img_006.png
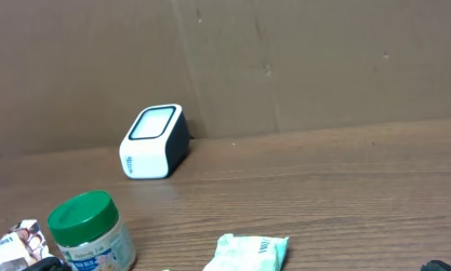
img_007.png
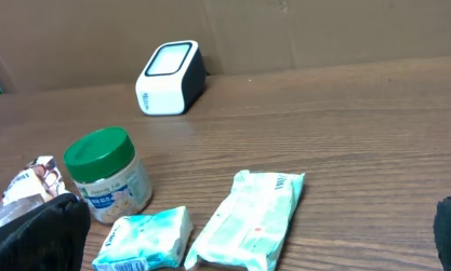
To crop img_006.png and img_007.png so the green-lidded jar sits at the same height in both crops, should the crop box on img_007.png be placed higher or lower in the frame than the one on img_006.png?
Higher
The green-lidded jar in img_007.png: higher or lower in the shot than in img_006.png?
Higher
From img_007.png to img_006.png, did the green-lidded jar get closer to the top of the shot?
No
